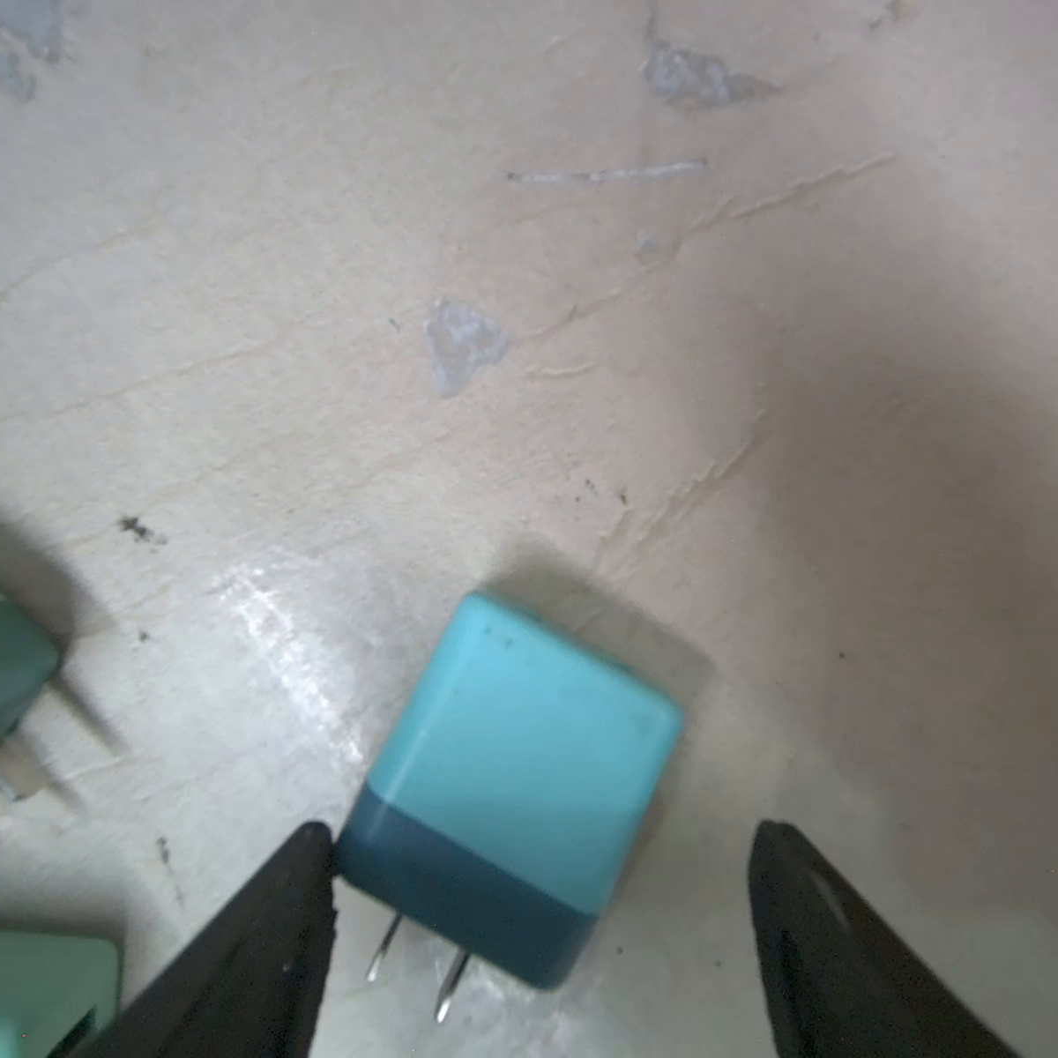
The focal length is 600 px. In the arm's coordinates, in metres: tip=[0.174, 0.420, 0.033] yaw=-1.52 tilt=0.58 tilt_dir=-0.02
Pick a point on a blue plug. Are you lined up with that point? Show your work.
Blue plug: pixel (537, 732)
Where the gripper would land: (551, 863)
Offset right in the picture ~ -0.002 m
Offset up in the picture ~ 0.020 m
Picture right, in the arm's axes = (cos(yaw), sin(yaw)) = (cos(-1.52), sin(-1.52)) = (0.051, -0.999)
Picture up, in the arm's axes = (-sin(yaw), cos(yaw)) = (0.999, 0.051)
Move = offset right * picture right + offset up * picture up = -0.002 * (0.051, -0.999) + 0.020 * (0.999, 0.051) = (0.020, 0.003) m
New position = tip + move = (0.174, 0.420) + (0.020, 0.003) = (0.194, 0.423) m
Distance to move = sqrt(0.020**2 + 0.003**2) = 0.02022 m
Lined up (within 0.02 m)? 0.02022 >= 0.02, so no
